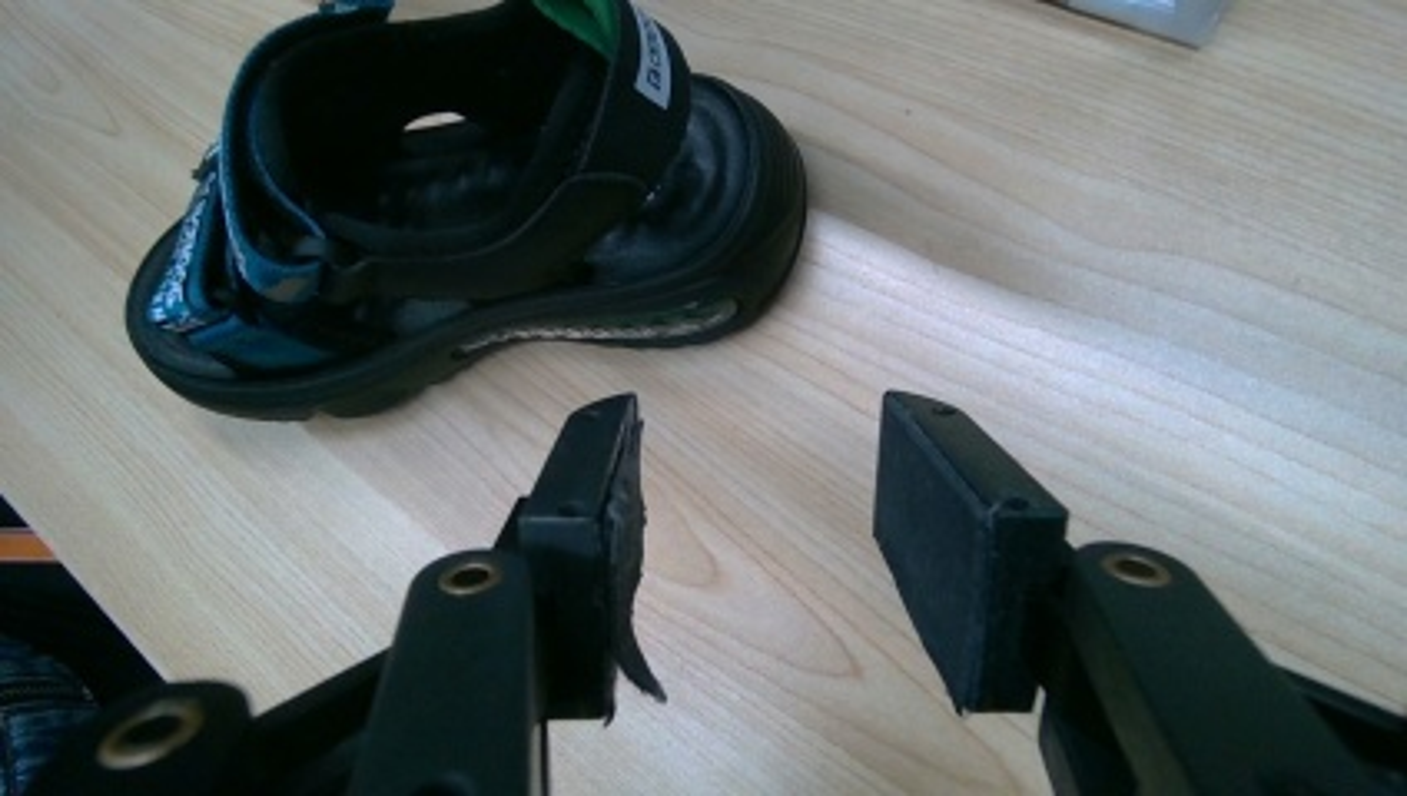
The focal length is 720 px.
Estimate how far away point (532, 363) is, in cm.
21.1
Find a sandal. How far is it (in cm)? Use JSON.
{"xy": [486, 184], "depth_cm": 20.1}
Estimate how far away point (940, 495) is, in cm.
8.2
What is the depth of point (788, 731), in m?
0.168
